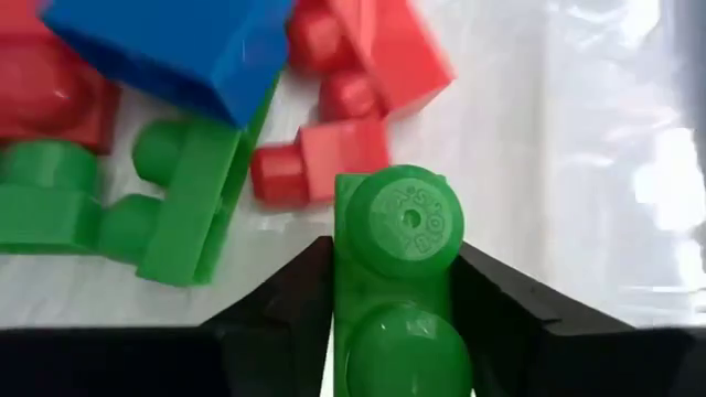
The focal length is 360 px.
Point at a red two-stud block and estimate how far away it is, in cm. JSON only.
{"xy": [57, 97], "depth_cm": 12.5}
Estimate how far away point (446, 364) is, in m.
0.074
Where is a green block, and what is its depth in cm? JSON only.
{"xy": [400, 358], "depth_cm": 7.2}
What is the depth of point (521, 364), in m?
0.066
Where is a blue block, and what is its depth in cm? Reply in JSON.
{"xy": [196, 51], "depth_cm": 10.6}
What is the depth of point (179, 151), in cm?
13.3
